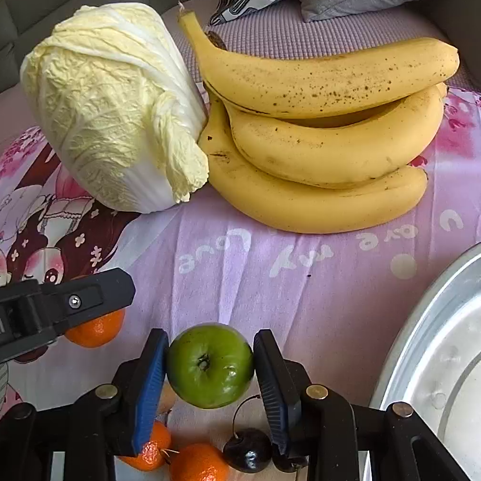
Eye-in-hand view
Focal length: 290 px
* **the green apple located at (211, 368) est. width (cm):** 3.4
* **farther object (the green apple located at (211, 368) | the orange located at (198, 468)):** orange
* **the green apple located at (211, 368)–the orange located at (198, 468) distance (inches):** 3.1
